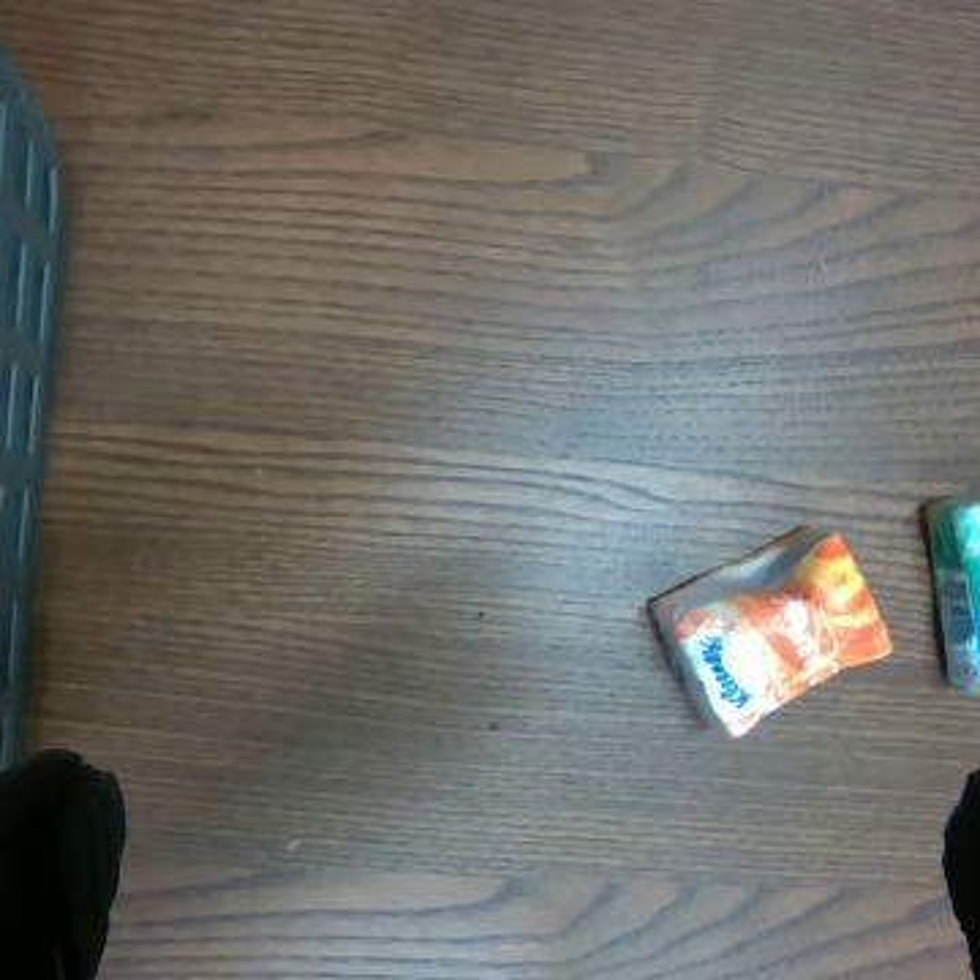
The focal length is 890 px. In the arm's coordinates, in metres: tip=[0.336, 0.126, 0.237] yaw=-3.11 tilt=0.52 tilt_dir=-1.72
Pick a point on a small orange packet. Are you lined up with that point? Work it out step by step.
Small orange packet: pixel (774, 622)
Where the gripper would land: (457, 616)
Error right in the image ≈ 0.112 m
Error up in the image ≈ 0.001 m
Image right, in the arm's axes = (cos(yaw), sin(yaw)) = (cos(-3.11), sin(-3.11)) = (-1.000, -0.032)
Image up, in the arm's axes = (-sin(yaw), cos(yaw)) = (0.032, -1.000)
Move = error right × image right + error up × image up = 0.112 × (-1.000, -0.032) + 0.001 × (0.032, -1.000) = (-0.112, -0.005) m
Target = tip + move = (0.336, 0.126) + (-0.112, -0.005) = (0.224, 0.121) m
Length of the move = √((-0.112)² + (-0.005)²) = 0.112 m
Lined up (within 0.02 m)? 0.112 ≥ 0.02, so no
